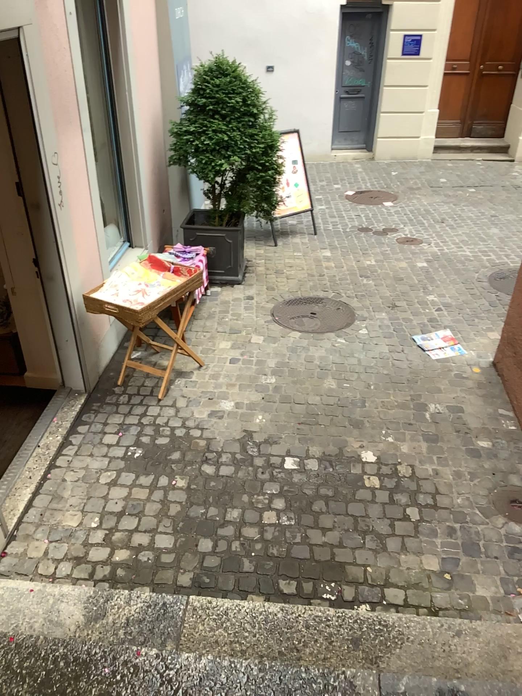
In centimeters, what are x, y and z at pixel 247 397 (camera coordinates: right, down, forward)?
(-8, 38, 393)

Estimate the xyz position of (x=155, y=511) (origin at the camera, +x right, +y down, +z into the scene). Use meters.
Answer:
(-0.56, 0.90, 3.07)

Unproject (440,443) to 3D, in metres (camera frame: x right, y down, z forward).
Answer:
(1.10, 0.63, 3.53)

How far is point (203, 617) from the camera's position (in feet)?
7.94

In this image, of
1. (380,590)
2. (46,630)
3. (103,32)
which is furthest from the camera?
(103,32)

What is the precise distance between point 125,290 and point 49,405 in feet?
2.93

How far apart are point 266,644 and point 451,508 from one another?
4.42 ft

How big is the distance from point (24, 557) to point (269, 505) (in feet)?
4.05

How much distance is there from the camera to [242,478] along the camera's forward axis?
328cm

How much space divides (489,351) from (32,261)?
3.30 meters

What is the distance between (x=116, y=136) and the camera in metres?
4.65

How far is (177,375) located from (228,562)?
164 centimetres

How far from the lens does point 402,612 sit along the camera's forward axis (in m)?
2.52

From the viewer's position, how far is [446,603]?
257 centimetres

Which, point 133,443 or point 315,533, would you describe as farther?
point 133,443

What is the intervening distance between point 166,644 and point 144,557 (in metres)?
0.63

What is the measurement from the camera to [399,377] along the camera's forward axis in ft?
13.5

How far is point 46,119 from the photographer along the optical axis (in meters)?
3.11

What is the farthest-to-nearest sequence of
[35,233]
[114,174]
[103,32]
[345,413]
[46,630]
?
1. [114,174]
2. [103,32]
3. [345,413]
4. [35,233]
5. [46,630]

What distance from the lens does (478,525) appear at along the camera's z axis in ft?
9.82

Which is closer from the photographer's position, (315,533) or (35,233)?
(315,533)

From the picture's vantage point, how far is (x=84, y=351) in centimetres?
379

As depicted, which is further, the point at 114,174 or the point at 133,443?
the point at 114,174
